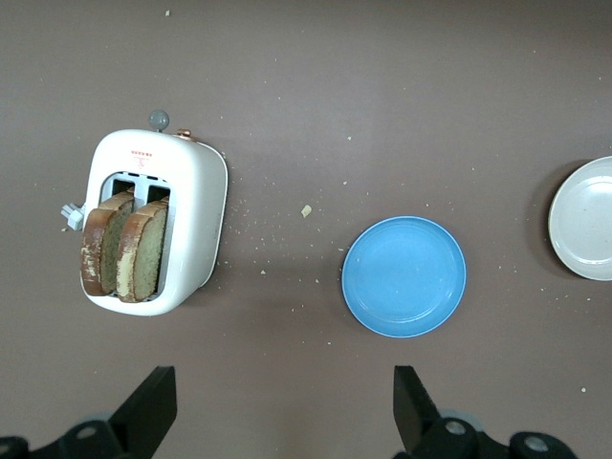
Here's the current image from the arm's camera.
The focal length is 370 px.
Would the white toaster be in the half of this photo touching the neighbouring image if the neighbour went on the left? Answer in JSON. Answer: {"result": "yes"}
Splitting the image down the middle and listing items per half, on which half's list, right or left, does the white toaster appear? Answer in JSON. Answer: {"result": "left"}
